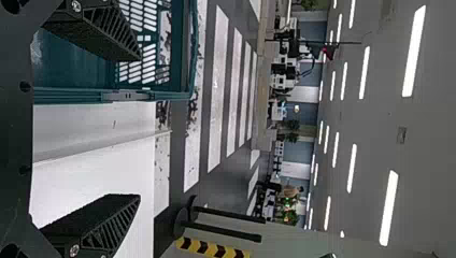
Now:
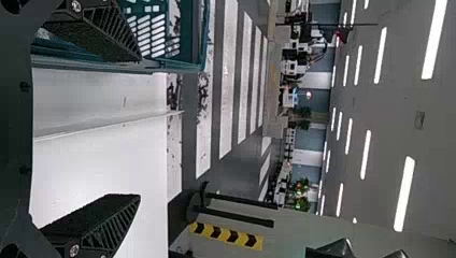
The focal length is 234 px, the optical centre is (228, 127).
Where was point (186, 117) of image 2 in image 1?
[175, 130]
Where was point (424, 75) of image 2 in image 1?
[404, 93]
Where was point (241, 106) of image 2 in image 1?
[230, 120]
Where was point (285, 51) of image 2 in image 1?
[274, 65]
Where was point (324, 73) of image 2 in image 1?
[312, 87]
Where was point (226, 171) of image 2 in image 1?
[214, 184]
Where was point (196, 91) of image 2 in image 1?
[185, 105]
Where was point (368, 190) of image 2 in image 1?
[355, 205]
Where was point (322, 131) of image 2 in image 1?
[309, 144]
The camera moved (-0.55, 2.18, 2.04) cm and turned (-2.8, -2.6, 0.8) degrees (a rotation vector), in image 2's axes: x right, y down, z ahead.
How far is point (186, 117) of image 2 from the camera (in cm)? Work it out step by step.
In image 1: (175, 130)
Lens distortion: small
Corrected for the turn = (175, 130) rotated by (2.8, 2.6, -0.8) degrees = (186, 119)
Parallax in y = 119 - 117 = 2 px, too small to triangulate
Estimated depth ≈ 224.2 cm
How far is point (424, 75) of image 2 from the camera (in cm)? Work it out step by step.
In image 1: (404, 93)
Lens distortion: small
Corrected for the turn = (404, 93) rotated by (2.8, 2.6, -0.8) degrees = (422, 77)
Parallax in x = 422 - 424 = -2 px, too small to triangulate
Estimated depth ≈ 330.9 cm
